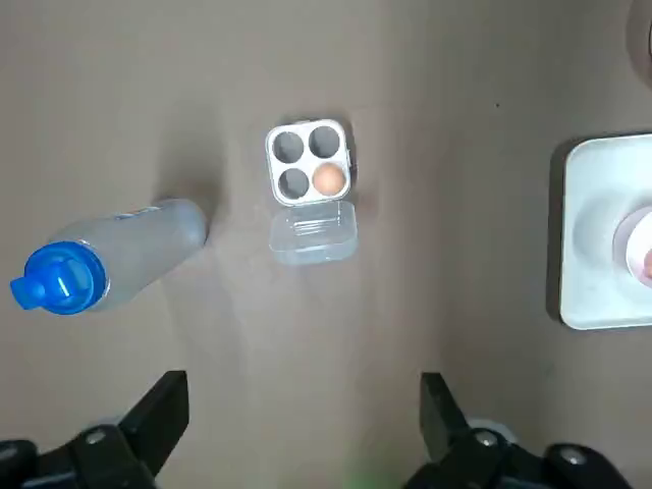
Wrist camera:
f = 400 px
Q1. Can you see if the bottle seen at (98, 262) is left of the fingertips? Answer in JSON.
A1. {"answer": true}

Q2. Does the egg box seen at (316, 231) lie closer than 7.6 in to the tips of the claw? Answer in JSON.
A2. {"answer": false}

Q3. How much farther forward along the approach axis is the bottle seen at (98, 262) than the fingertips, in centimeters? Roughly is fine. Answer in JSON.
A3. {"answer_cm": 18}

